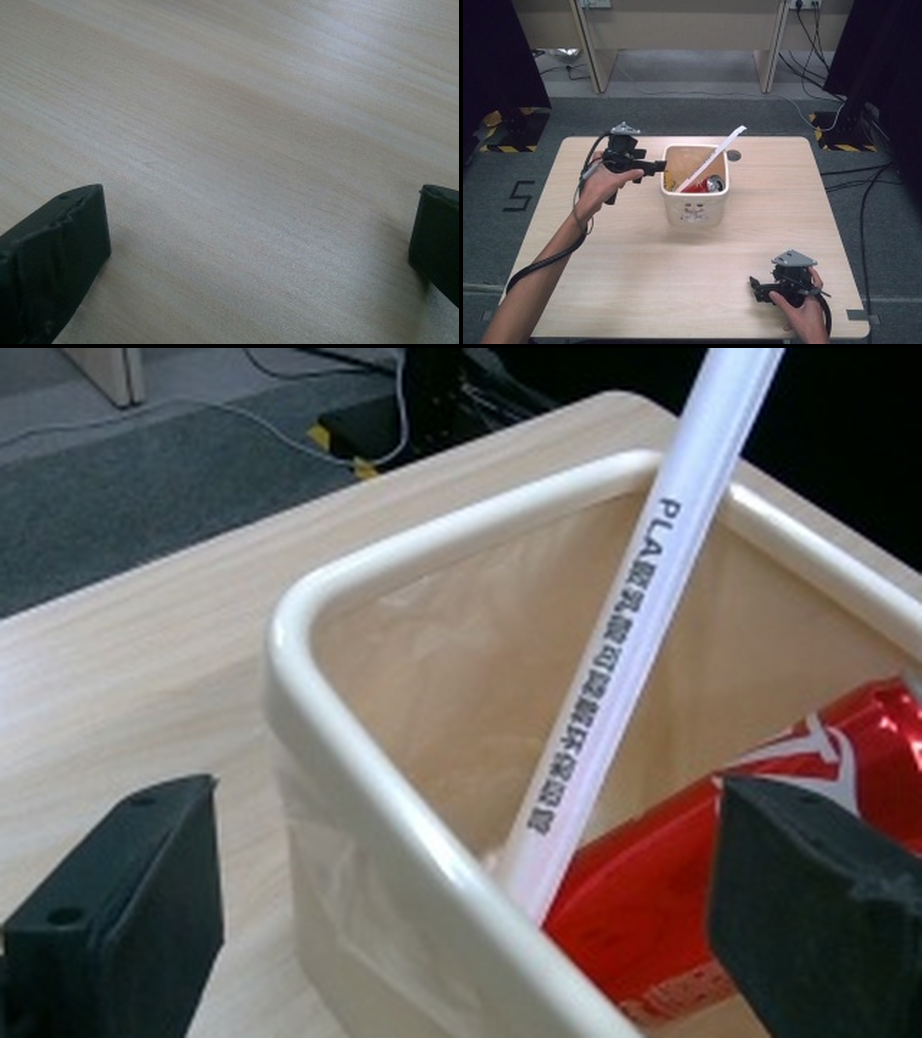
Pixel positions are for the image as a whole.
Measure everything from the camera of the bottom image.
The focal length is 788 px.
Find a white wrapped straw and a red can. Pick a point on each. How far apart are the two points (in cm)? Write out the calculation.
White wrapped straw: at (634, 634), depth ~ 21.6 cm
Red can: at (659, 884), depth ~ 21.2 cm
Difference in the image plane ~ 6.8 cm
Depth difference = 21.6 - 21.2 = 0.4 cm
Straight-line distance = sqrt(difference in the image plane**2 + depth difference**2) = sqrt(6.8**2 + 0.4**2) = 6.8 cm
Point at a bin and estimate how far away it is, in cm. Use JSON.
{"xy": [439, 938], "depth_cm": 14.3}
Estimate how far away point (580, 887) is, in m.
0.22
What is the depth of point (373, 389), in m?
1.73
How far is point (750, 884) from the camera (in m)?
0.09
